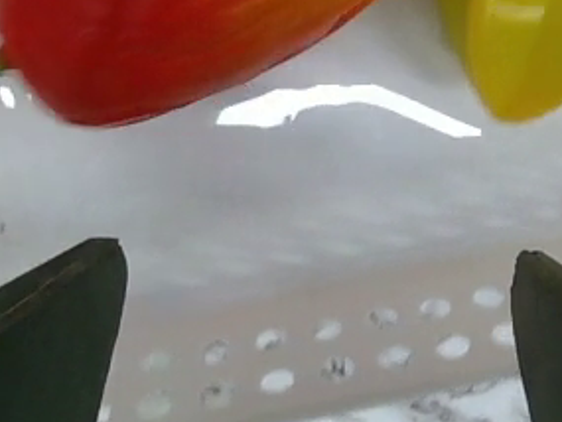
- I'd like the distance from the camera to the spot at (166, 107). Give it in millimeters. Return JSON.
- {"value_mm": 147}
- Give the depth of the spot at (460, 263) relative to the camera. Give it in millimeters. Return JSON.
- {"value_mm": 226}
- Estimate how far from the lens the spot at (196, 411) is. Give it in millimeters. Return JSON.
- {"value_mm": 186}
- Tell which is farther away: the spot at (472, 415) or the spot at (105, 403). Return JSON.
- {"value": "spot at (472, 415)"}
